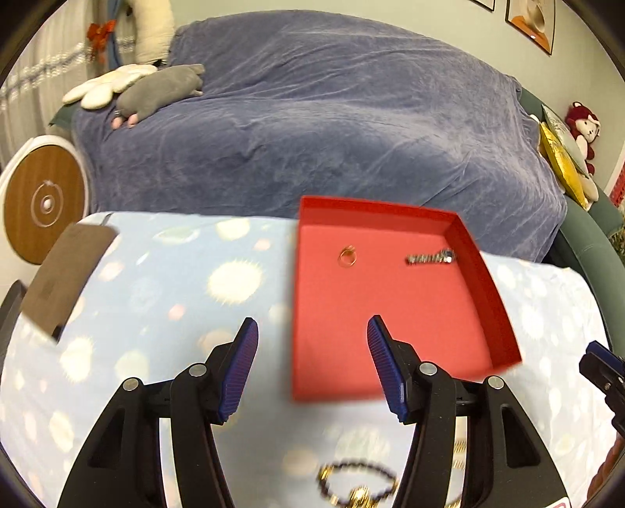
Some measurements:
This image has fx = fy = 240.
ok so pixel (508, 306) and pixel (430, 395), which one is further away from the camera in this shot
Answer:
pixel (508, 306)
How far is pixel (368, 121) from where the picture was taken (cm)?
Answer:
67.8
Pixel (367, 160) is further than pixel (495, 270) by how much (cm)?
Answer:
33.5
